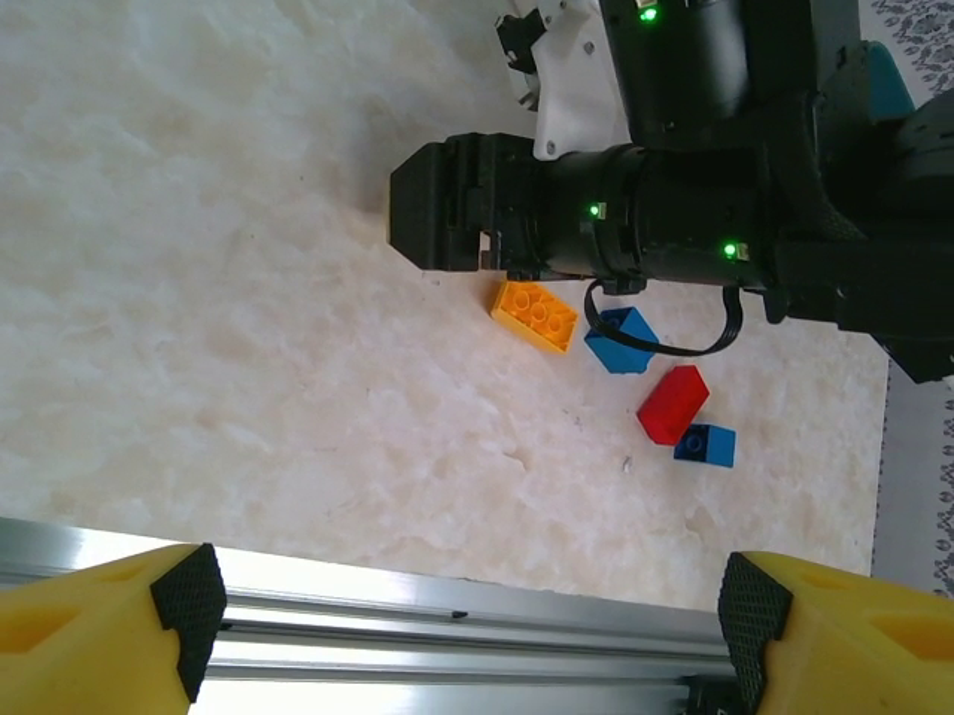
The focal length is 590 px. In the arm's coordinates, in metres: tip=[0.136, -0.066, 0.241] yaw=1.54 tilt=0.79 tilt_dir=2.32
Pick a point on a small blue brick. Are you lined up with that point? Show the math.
Small blue brick: pixel (702, 444)
Spot straight below the gripper: (191, 456)
Gap right in the image: about 0.379 m
Gap up in the image: about -0.005 m, ignoring height (the point only appears above the landing spot because of the viewpoint)
Image right, in the arm's axes = (cos(yaw), sin(yaw)) = (cos(1.54), sin(1.54)) = (0.031, 1.000)
Image up, in the arm's axes = (-sin(yaw), cos(yaw)) = (-1.000, 0.031)
Move = gap right * image right + gap up * image up = 0.379 * (0.031, 1.000) + (-0.005) * (-1.000, 0.031) = (0.017, 0.379) m
Target = tip + move = (0.136, -0.066) + (0.017, 0.379) = (0.153, 0.313) m
Distance to move = sqrt(0.017^2 + 0.379^2) = 0.379 m
Lined up (within 0.02 m)? 0.379 >= 0.02, so no
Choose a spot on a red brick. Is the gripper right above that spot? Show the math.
Red brick: pixel (673, 402)
Spot straight below the gripper: (191, 456)
Gap right in the image: about 0.344 m
Gap up in the image: about 0.029 m
Image right, in the arm's axes = (cos(yaw), sin(yaw)) = (cos(1.54), sin(1.54)) = (0.031, 1.000)
Image up, in the arm's axes = (-sin(yaw), cos(yaw)) = (-1.000, 0.031)
Move = gap right * image right + gap up * image up = 0.344 * (0.031, 1.000) + 0.029 * (-1.000, 0.031) = (-0.018, 0.345) m
Target = tip + move = (0.136, -0.066) + (-0.018, 0.345) = (0.118, 0.279) m
Distance to move = sqrt((-0.018)^2 + 0.345^2) = 0.345 m
Lined up (within 0.02 m)? 0.345 >= 0.02, so no
